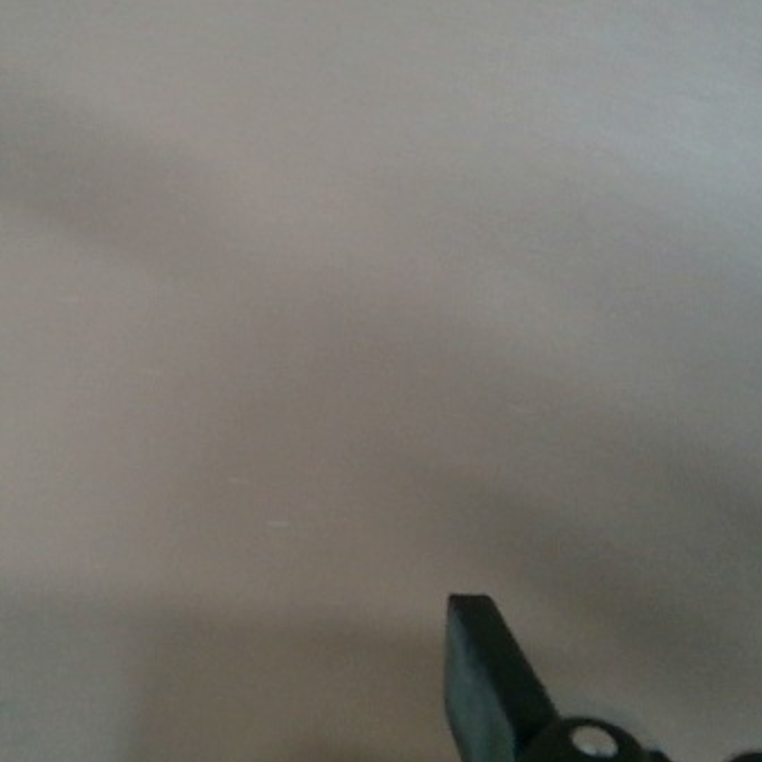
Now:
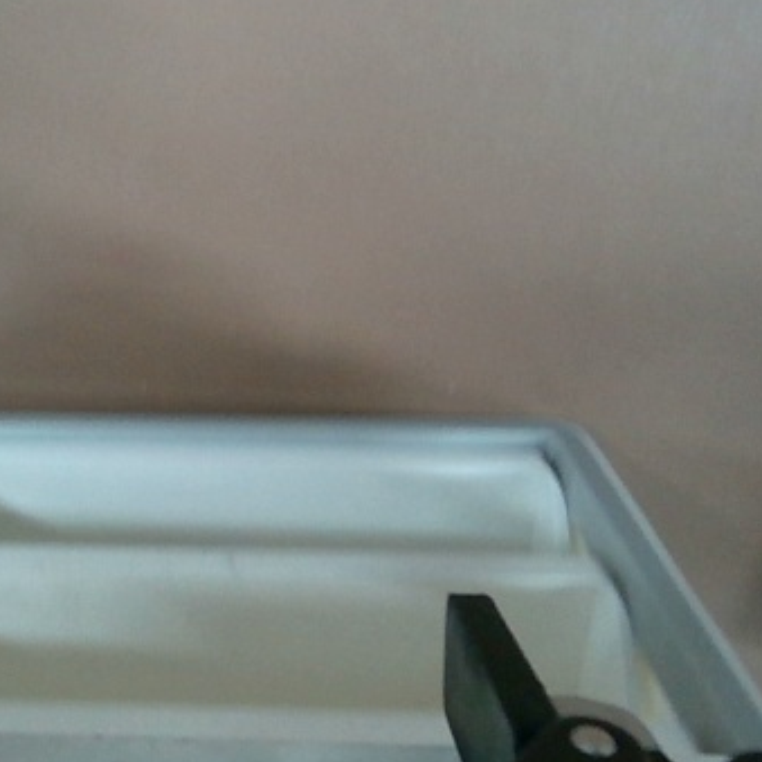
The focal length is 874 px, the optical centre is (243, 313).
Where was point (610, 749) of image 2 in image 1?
on the gripper
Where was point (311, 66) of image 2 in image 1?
hidden
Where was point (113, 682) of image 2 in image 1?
out of view
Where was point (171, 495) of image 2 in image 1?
out of view
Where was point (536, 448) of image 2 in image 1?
out of view
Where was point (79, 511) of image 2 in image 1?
out of view
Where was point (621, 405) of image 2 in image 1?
out of view
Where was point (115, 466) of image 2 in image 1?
out of view
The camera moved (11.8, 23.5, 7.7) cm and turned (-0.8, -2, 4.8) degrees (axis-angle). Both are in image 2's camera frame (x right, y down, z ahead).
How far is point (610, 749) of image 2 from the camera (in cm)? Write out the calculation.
In image 1: it moves with the camera, so can't triangulate
Depth ~ 10.1 cm
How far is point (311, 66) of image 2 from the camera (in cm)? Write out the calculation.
In image 1: hidden, so can't triangulate
Depth ~ 30.7 cm
